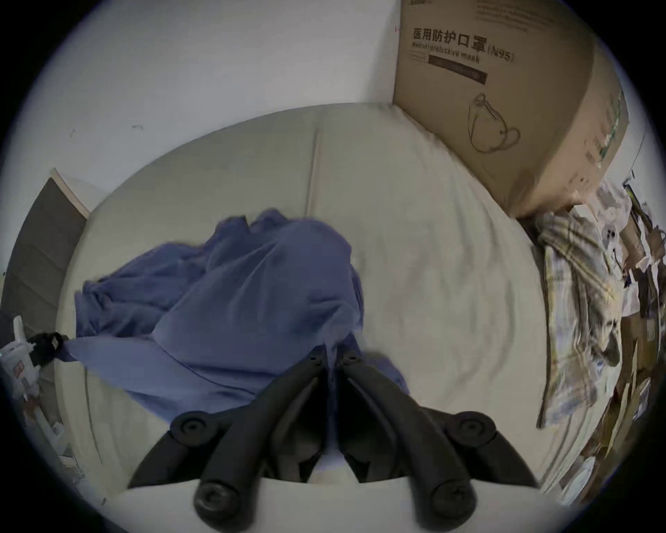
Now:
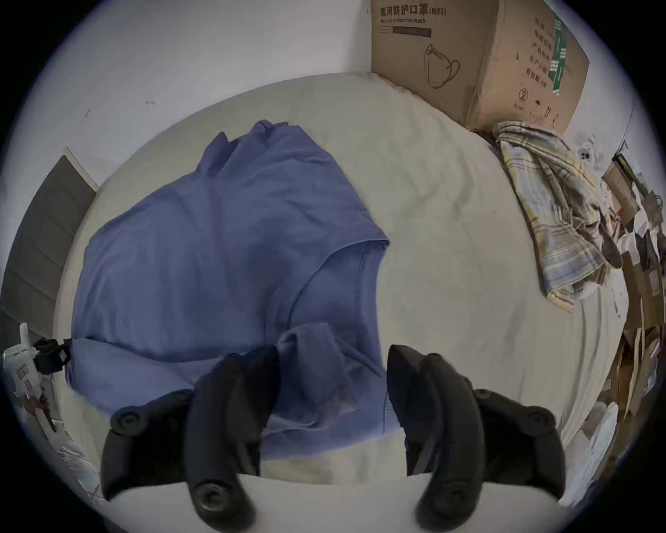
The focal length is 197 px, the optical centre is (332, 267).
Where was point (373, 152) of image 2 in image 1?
[418, 299]
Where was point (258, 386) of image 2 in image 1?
on the gripper
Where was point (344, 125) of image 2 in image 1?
[378, 229]
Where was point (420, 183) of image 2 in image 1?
[463, 354]
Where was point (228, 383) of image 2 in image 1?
on the gripper
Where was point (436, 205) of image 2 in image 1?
[472, 383]
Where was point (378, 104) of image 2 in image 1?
[415, 175]
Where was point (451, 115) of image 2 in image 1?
[494, 191]
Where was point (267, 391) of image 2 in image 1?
on the gripper
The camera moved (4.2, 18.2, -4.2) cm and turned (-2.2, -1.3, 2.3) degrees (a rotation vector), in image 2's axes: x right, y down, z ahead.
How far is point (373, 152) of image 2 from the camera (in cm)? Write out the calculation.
In image 1: (418, 299)
Lens distortion: too large to triangulate
Estimated depth ≈ 23.9 cm
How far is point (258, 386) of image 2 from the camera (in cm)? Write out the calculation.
In image 1: it moves with the camera, so can't triangulate
Estimated depth ≈ 8.1 cm
